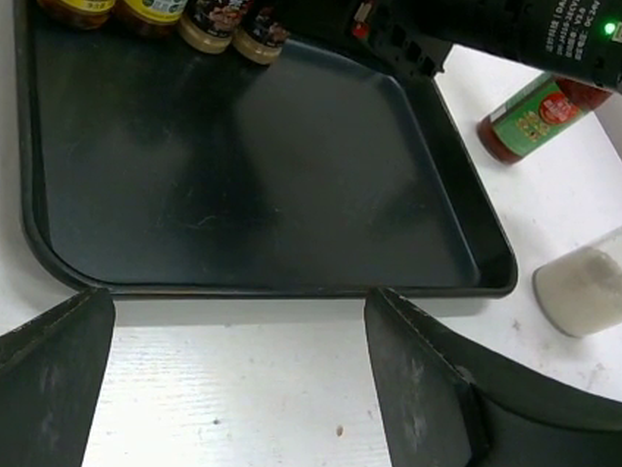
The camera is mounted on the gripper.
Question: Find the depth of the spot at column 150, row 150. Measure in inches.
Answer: 12

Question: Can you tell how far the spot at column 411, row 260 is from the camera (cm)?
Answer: 40

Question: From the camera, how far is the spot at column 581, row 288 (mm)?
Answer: 451

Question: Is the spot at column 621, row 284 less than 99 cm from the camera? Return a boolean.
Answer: true

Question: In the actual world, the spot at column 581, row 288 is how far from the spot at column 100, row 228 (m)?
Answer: 0.36

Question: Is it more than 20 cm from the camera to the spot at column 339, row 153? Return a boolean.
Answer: true

